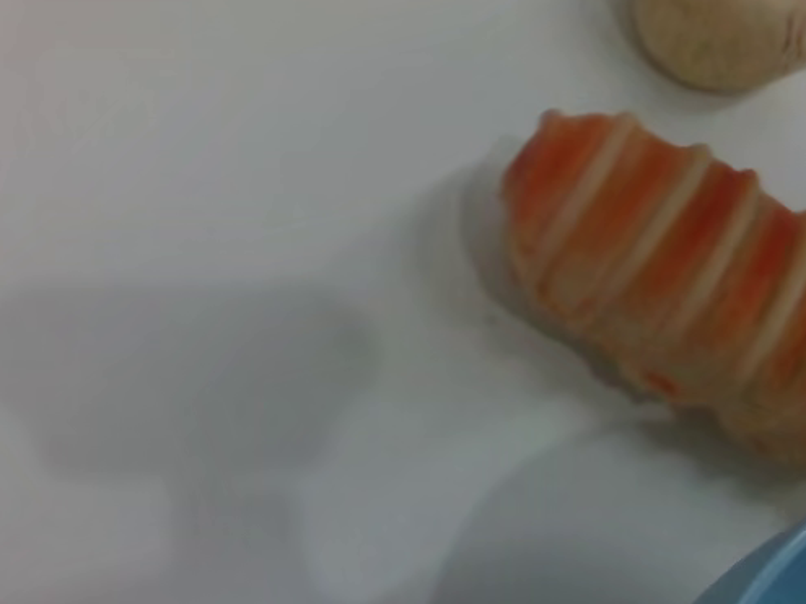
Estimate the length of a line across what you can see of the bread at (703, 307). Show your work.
True size: about 6.0 cm
Endpoints: (658, 401), (761, 189)
Size in pixels = sqrt((761 - 658)^2 + (401 - 189)^2) = 236 px
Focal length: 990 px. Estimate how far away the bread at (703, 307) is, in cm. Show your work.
Depth = focal length * true size / size in pixels = 990 * 6.0 / 236 = 25.2 cm
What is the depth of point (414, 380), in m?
0.279
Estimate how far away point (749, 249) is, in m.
0.241
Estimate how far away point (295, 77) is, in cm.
31.0
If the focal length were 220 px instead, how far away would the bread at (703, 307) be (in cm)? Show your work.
Depth = focal length * true size / size in pixels = 220 * 6.0 / 236 = 5.6 cm
